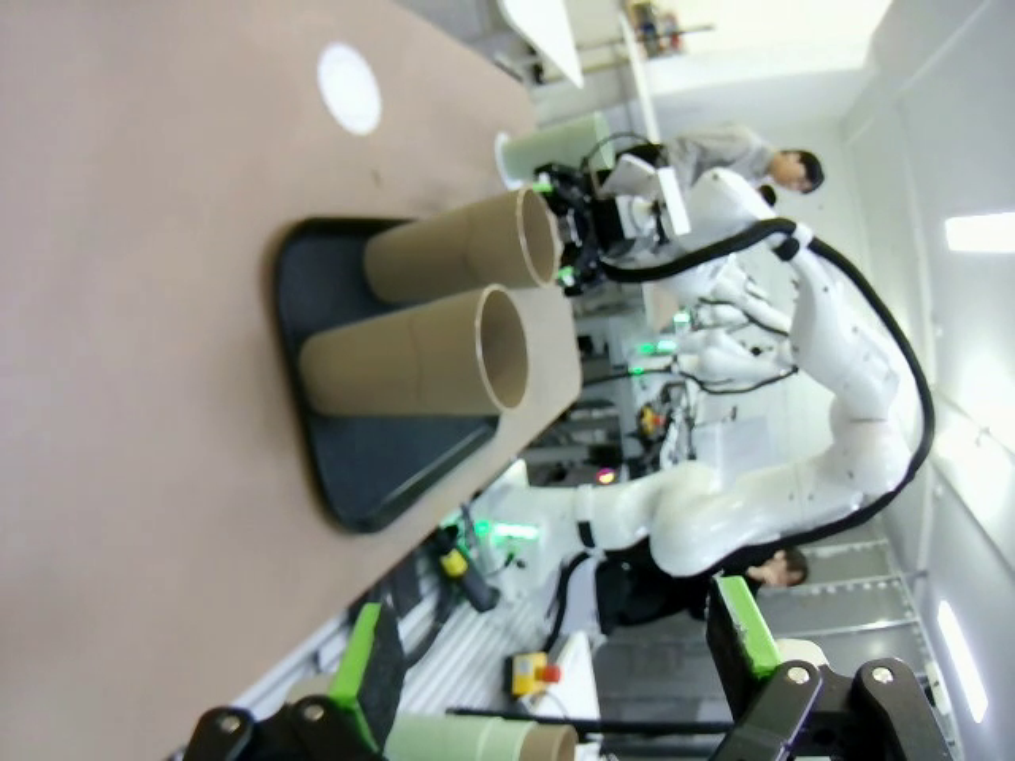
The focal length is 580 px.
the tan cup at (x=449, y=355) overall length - 167 mm.
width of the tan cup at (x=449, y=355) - 71 mm.
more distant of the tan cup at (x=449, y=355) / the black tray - The black tray.
